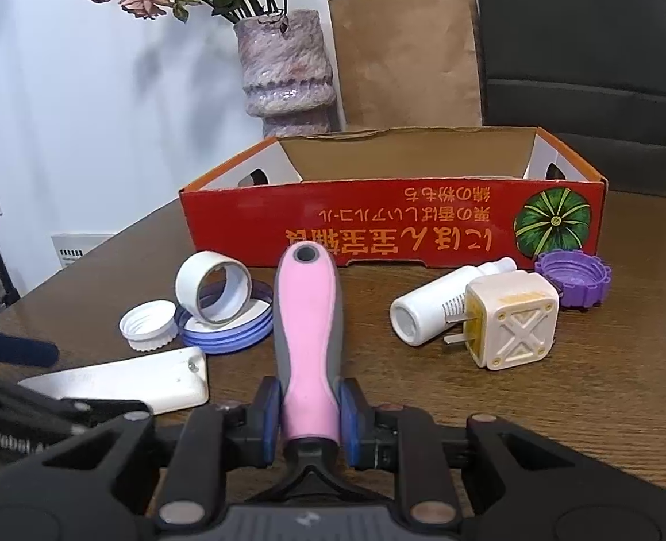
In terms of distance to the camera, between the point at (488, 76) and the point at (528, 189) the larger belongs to the point at (488, 76).
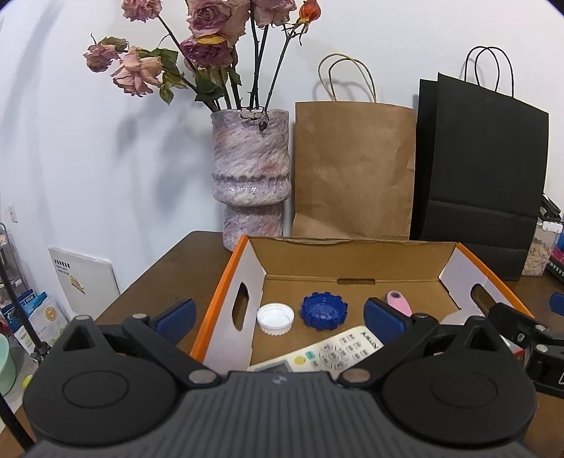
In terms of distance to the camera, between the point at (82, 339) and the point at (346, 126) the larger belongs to the point at (346, 126).
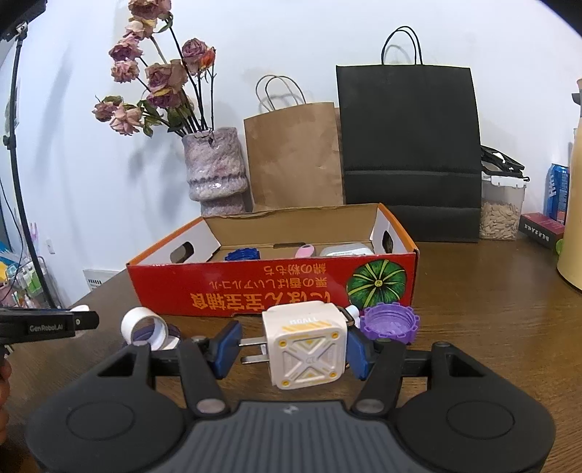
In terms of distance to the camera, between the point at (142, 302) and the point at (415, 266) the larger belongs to the point at (142, 302).
